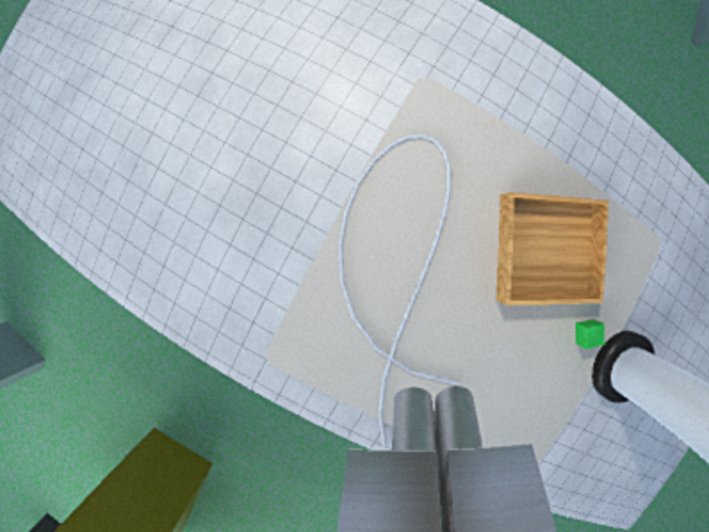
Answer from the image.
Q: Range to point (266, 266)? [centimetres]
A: 38.9
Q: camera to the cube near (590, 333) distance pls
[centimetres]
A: 36.0
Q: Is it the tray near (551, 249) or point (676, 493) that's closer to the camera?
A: tray near (551, 249)
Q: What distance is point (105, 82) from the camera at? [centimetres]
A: 37.3
